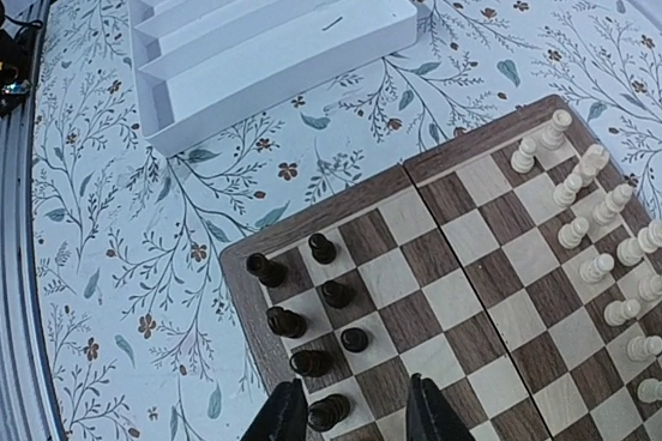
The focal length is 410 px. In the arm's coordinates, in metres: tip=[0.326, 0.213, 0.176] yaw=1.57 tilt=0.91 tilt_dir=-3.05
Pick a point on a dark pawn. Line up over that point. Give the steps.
Dark pawn: at (329, 411)
Going straight down, the gripper lands at: (383, 384)
Offset right in the image: about -0.024 m
Offset up in the image: about -0.013 m
Image right, in the arm's axes = (cos(yaw), sin(yaw)) = (cos(1.57), sin(1.57)) = (0.001, 1.000)
Image up, in the arm's axes = (-sin(yaw), cos(yaw)) = (-1.000, 0.001)
Move = offset right * image right + offset up * image up = -0.024 * (0.001, 1.000) + (-0.013) * (-1.000, 0.001) = (0.013, -0.024) m
Target = tip + move = (0.326, 0.213) + (0.013, -0.024) = (0.339, 0.189) m
Length of the move = sqrt(0.013^2 + (-0.024)^2) = 0.027 m
Lined up before moving (within 0.02 m)? 0.027 >= 0.02, so no
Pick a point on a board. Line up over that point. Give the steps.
Board: at (473, 301)
Going straight down, the gripper lands at: (383, 384)
Offset right in the image: about 0.057 m
Offset up in the image: about 0.046 m
Image right, in the arm's axes = (cos(yaw), sin(yaw)) = (cos(1.57), sin(1.57)) = (0.001, 1.000)
Image up, in the arm's axes = (-sin(yaw), cos(yaw)) = (-1.000, 0.001)
Move = offset right * image right + offset up * image up = 0.057 * (0.001, 1.000) + 0.046 * (-1.000, 0.001) = (-0.046, 0.057) m
Target = tip + move = (0.326, 0.213) + (-0.046, 0.057) = (0.280, 0.270) m
Length of the move = sqrt((-0.046)^2 + 0.057^2) = 0.073 m
Lined up before moving (within 0.02 m)? 0.073 >= 0.02, so no
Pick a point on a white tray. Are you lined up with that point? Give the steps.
White tray: at (257, 22)
Going straight down, the gripper lands at: (383, 384)
Offset right in the image: about -0.108 m
Offset up in the image: about 0.327 m
Image right, in the arm's axes = (cos(yaw), sin(yaw)) = (cos(1.57), sin(1.57)) = (0.001, 1.000)
Image up, in the arm's axes = (-sin(yaw), cos(yaw)) = (-1.000, 0.001)
Move = offset right * image right + offset up * image up = -0.108 * (0.001, 1.000) + 0.327 * (-1.000, 0.001) = (-0.327, -0.108) m
Target = tip + move = (0.326, 0.213) + (-0.327, -0.108) = (-0.001, 0.105) m
Length of the move = sqrt((-0.327)^2 + (-0.108)^2) = 0.344 m
Lined up (within 0.02 m)? 0.344 >= 0.02, so no
